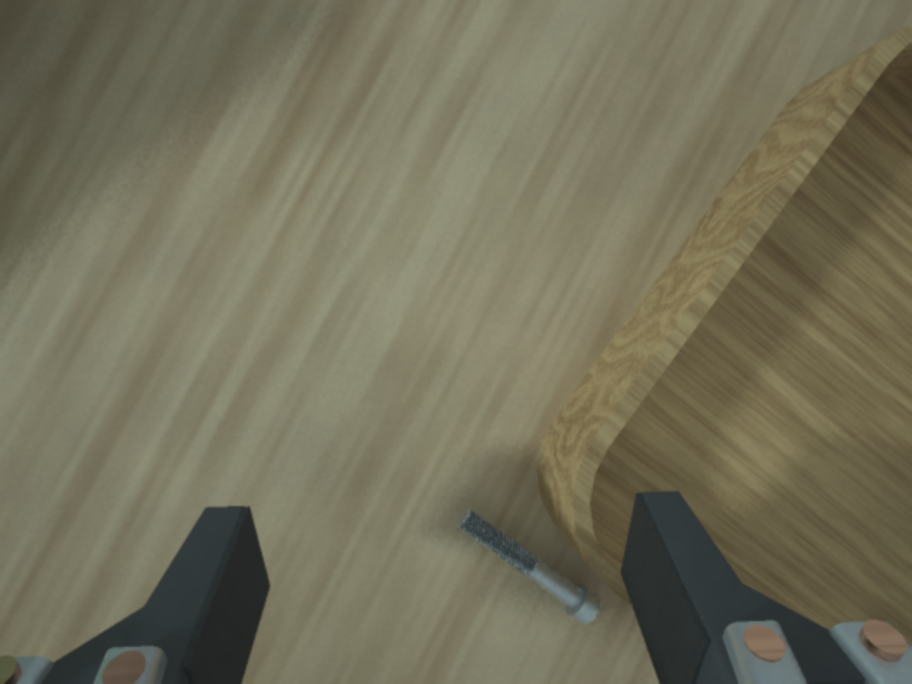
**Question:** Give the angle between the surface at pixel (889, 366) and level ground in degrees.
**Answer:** 0

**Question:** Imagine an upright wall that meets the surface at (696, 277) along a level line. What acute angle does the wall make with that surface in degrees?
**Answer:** 0

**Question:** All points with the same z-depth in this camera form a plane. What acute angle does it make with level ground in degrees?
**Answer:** 6

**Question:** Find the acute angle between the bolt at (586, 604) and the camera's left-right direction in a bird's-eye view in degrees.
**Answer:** 37

